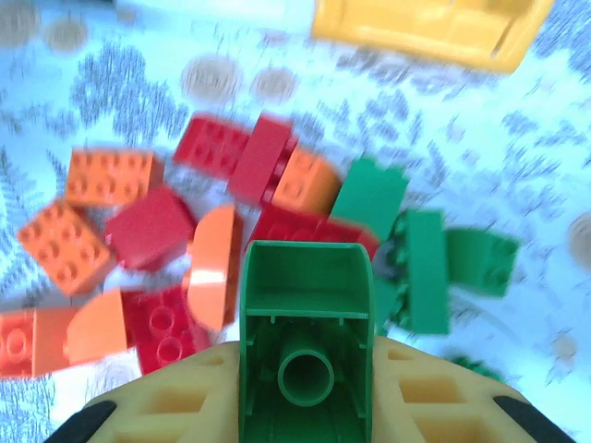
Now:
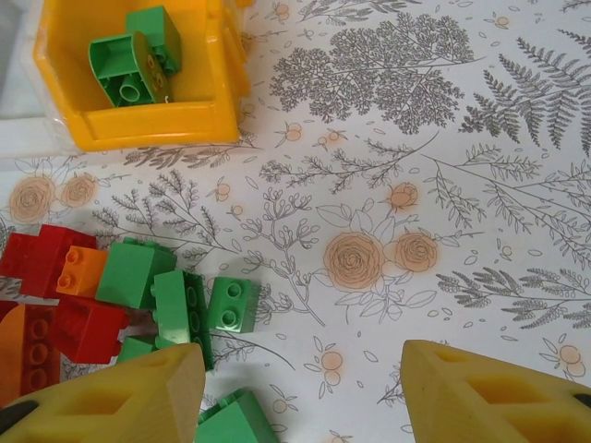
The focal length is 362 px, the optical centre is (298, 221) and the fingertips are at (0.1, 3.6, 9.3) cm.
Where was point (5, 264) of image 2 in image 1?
[195, 151]
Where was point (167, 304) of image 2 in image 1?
[423, 246]
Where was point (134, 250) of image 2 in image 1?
[379, 174]
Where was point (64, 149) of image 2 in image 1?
[282, 25]
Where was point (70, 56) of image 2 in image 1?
out of view
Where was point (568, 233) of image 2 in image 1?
out of view
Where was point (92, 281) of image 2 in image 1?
[315, 197]
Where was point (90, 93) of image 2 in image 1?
out of view
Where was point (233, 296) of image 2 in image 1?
[500, 256]
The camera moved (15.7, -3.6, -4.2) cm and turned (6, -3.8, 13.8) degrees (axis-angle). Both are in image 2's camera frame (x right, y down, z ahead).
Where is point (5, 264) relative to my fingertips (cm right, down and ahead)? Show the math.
Same point in image 1: (195, 151)
Lens distortion: small
Without the rotation = (195, 151) rotated by (-6, 3.8, -13.8) degrees = (213, 213)
Parallax in x = 213 − 5 = 208 px
Pixels from centre = 213 − 298 = -85 px
Depth = (focal length × move right − pixels from centre × move ahead) ÷ parallax = (362 × 15.7 − (-85) × (-4.2)) ÷ 208 = (5683.4 − 357) ÷ 208 = 5326.4 ÷ 208 = 25.6 cm
Right of the camera ≈ -21.1 cm
Down from the camera ≈ 3.1 cm
Offset = (right, down, depth) − fingertips = (-21.1, 3.1, 25.6) − (0.1, 3.6, 9.3) = (-21.2, -0.5, 16.3) cm
Is that point where the fingertips would close? no
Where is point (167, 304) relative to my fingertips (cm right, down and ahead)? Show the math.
Same point in image 1: (423, 246)
Lens distortion: small
Without the rotation = (423, 246) rotated by (-6, 3.8, -13.8) degrees = (459, 251)
Parallax in x = 459 − 167 = 292 px
Pixels from centre = 459 − 298 = 161 px
Depth = (focal length × move right − pixels from centre × move ahead) ÷ parallax = (362 × 15.7 − 161 × (-4.2)) ÷ 292 = (5683.4 − (-676.2)) ÷ 292 = 6359.6 ÷ 292 = 21.8 cm
Right of the camera = (x − centre x) × depth ÷ focal length = (167 − 298) × 21.8 ÷ 362 = -7.9 cm
Down from the camera = (y − centre y) × depth ÷ focal length = (304 − 221) × 21.8 ÷ 362 = 5.0 cm
Offset = (right, down, depth) − fingertips = (-7.9, 5.0, 21.8) − (0.1, 3.6, 9.3) = (-8.0, 1.4, 12.5) cm
Is that point where the fingertips would close? no
